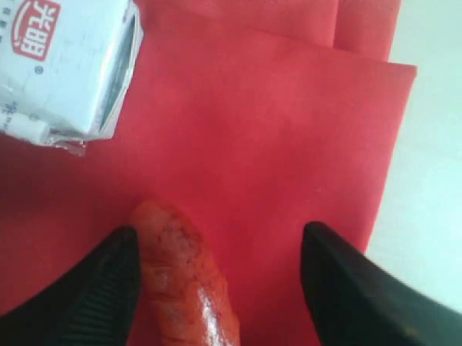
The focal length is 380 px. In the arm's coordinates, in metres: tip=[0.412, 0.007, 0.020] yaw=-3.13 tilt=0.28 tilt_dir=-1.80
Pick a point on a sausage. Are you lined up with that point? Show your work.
Sausage: pixel (186, 285)
Spot straight below the gripper: (212, 226)
Gap right in the picture ≈ -0.010 m
Gap up in the picture ≈ -0.015 m
Picture right, in the arm's axes = (cos(yaw), sin(yaw)) = (cos(-3.13), sin(-3.13)) = (-1.000, -0.012)
Picture up, in the arm's axes = (-sin(yaw), cos(yaw)) = (0.012, -1.000)
Move = gap right · picture right + gap up · picture up = -0.010 · (-1.000, -0.012) + (-0.015) · (0.012, -1.000) = (0.010, 0.015) m
Target = tip + move = (0.412, 0.007) + (0.010, 0.015) = (0.422, 0.022) m
Distance to move = √(0.010² + 0.015²) = 0.018 m
Lined up (within 0.02 m)? 0.018 < 0.02, so yes
